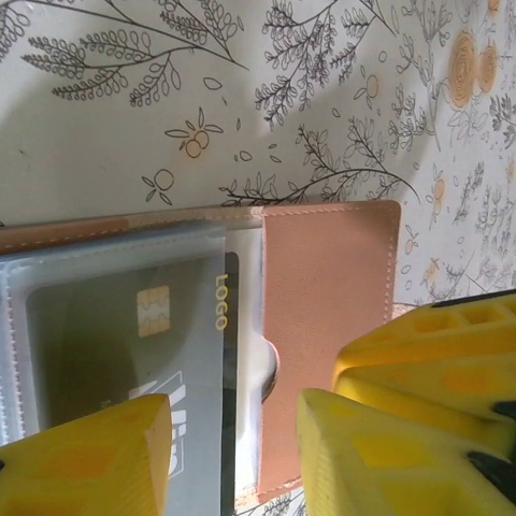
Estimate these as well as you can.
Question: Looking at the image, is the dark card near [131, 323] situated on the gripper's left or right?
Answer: left

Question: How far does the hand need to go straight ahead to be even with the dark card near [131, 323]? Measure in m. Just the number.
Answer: 0.008

